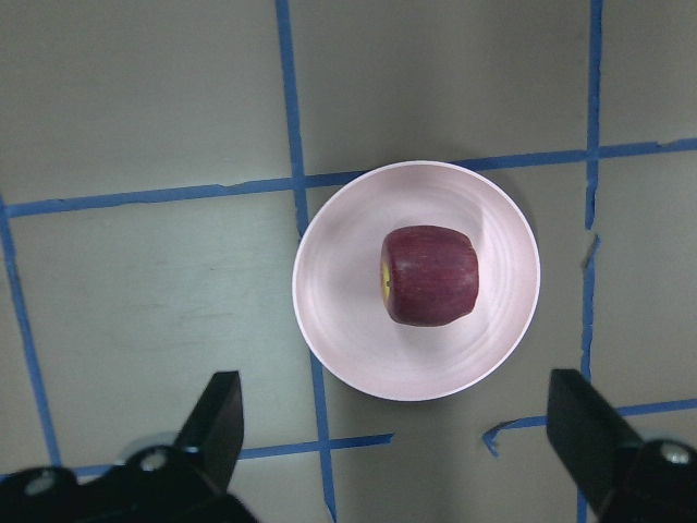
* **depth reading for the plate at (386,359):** 44.0 cm
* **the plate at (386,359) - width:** 19.8 cm
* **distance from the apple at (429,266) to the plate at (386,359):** 12.4 cm
